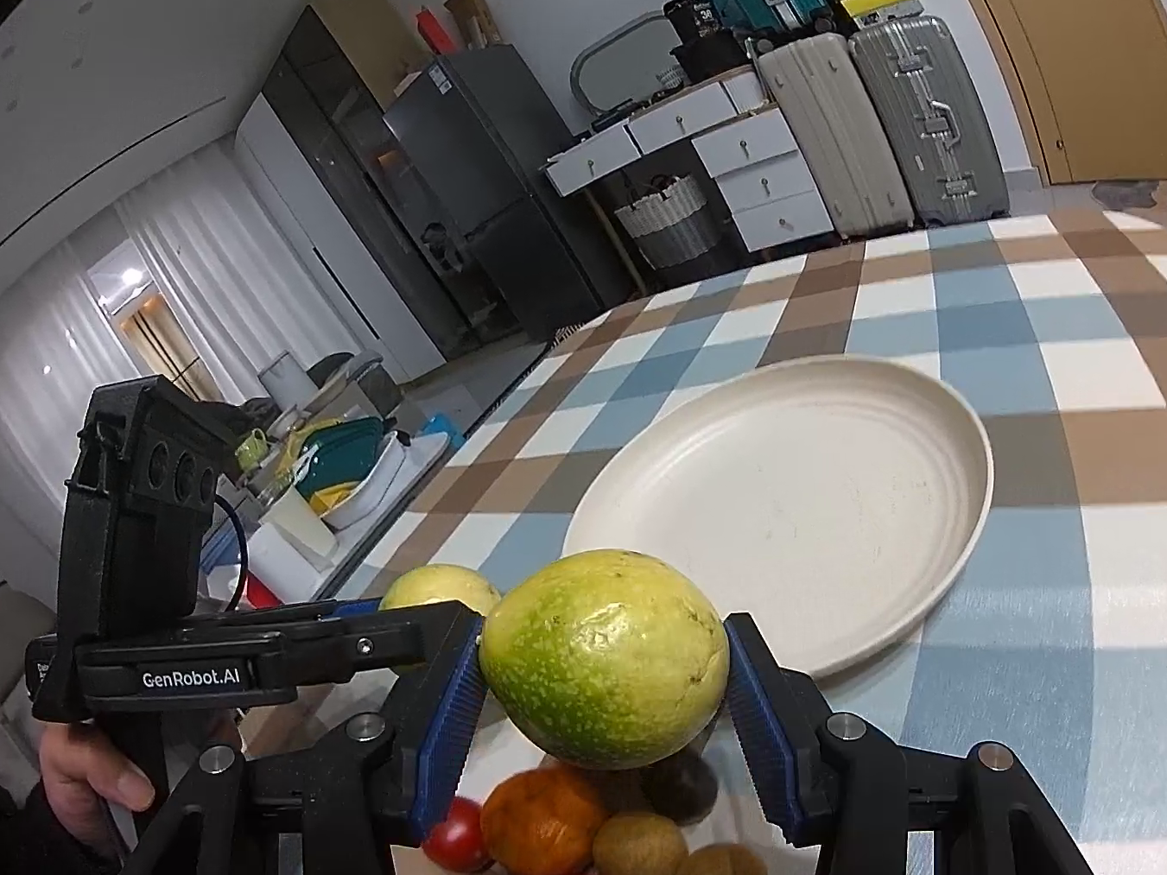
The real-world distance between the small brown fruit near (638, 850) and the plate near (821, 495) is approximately 17 cm.
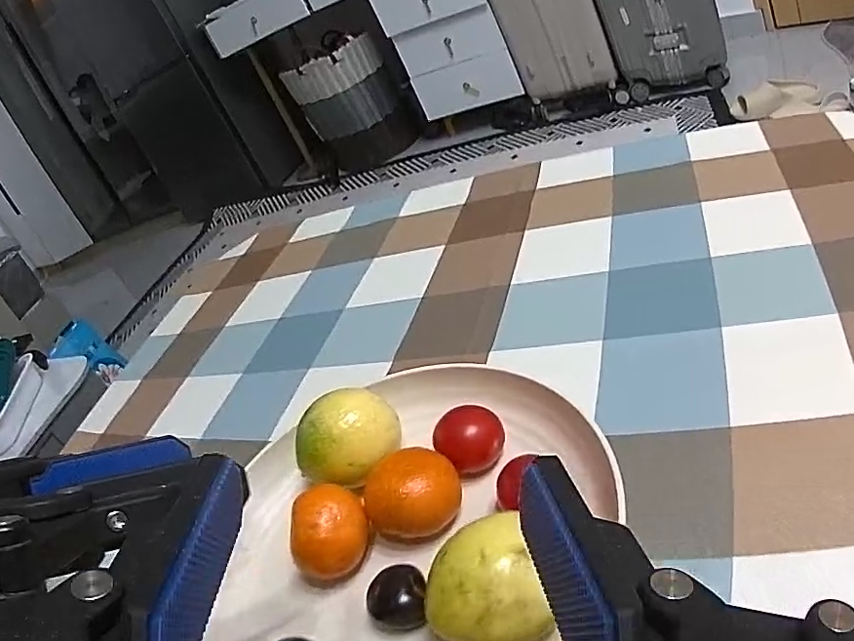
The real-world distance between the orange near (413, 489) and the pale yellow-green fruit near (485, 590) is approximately 7 cm.
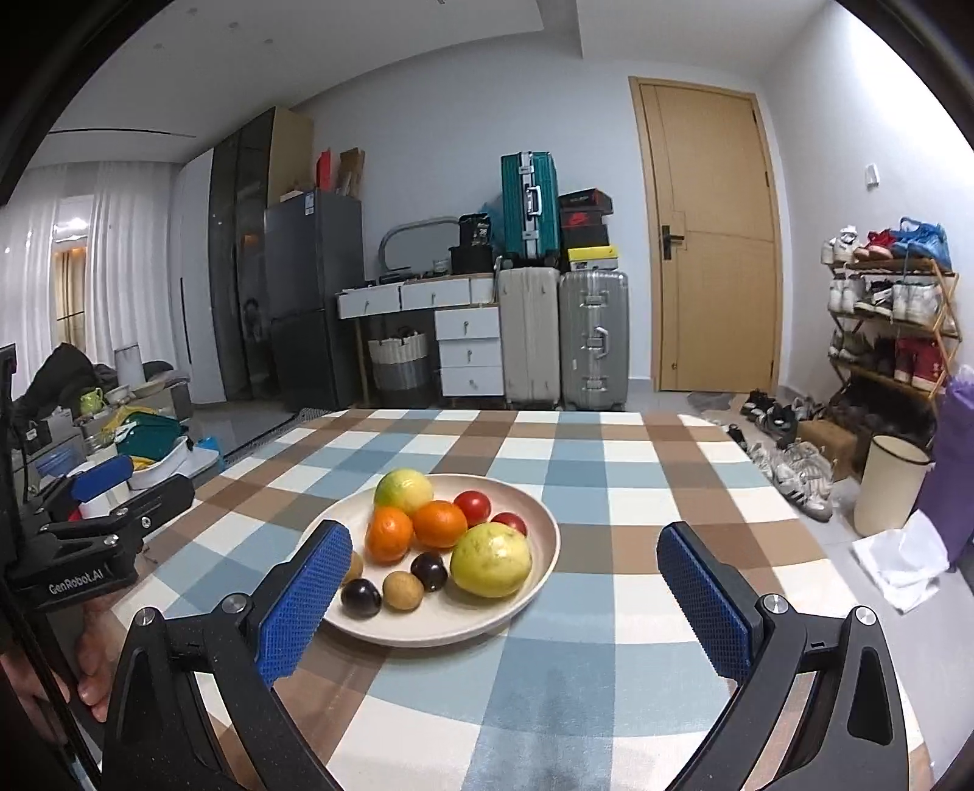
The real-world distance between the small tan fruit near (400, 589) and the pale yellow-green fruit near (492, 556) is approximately 6 cm.
